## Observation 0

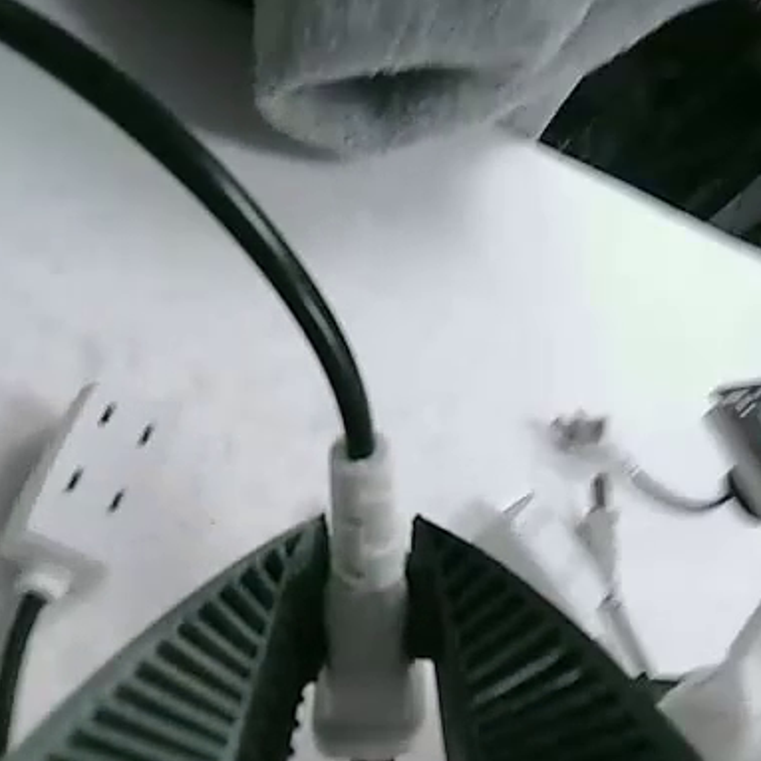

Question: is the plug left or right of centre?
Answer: left

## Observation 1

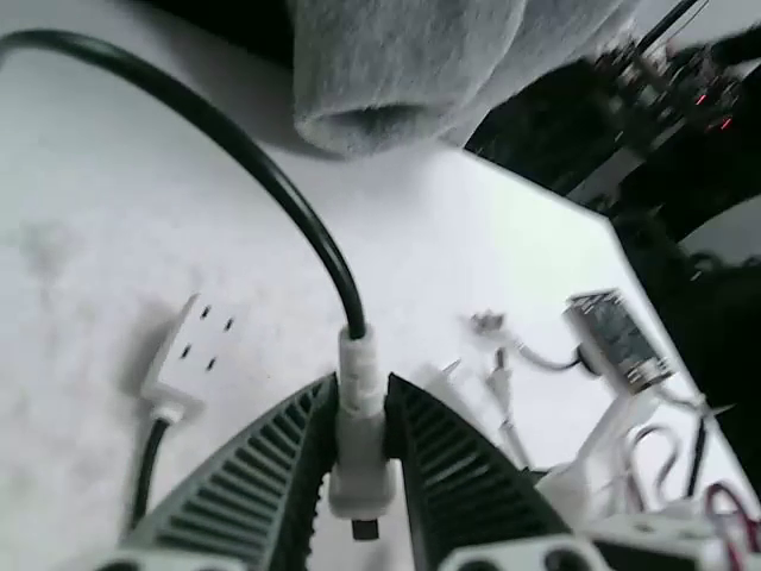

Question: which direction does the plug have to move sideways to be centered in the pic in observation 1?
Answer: right

